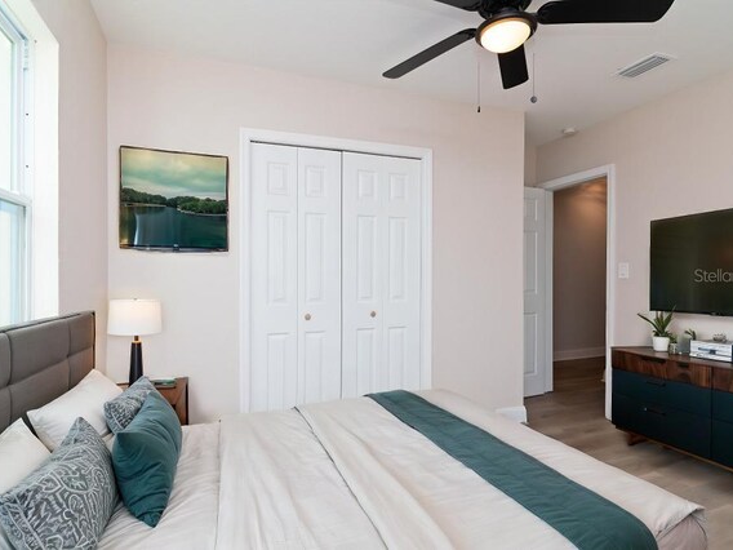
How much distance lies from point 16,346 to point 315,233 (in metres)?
2.13

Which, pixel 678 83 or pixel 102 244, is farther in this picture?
pixel 678 83

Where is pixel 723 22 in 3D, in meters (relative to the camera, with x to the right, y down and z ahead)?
(2.11, -1.49, 2.48)

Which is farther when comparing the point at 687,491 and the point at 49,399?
the point at 687,491

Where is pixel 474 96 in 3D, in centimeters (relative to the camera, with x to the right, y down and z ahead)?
(90, -150, 347)

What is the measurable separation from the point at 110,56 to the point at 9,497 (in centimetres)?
279

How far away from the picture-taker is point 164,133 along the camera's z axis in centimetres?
278

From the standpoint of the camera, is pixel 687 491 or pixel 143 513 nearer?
pixel 143 513

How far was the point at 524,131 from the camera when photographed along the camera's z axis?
13.5 feet

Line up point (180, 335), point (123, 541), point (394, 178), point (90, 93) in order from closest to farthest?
point (123, 541) → point (90, 93) → point (180, 335) → point (394, 178)

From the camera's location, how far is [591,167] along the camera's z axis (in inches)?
165

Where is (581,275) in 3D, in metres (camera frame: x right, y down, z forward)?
(3.34, 0.01, 6.47)

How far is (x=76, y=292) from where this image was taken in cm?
209

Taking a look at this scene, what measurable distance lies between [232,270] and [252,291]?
21 cm

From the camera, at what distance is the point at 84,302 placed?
220 cm

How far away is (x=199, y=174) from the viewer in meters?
2.85

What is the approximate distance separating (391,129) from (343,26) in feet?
3.36

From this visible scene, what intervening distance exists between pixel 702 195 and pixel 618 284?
0.99 meters

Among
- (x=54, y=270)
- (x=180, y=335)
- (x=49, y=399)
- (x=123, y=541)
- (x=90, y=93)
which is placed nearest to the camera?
(x=123, y=541)

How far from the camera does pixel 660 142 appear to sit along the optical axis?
3577mm

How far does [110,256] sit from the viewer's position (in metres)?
2.66

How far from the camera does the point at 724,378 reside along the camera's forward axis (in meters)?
2.68

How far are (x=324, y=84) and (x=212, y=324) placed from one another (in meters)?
2.01
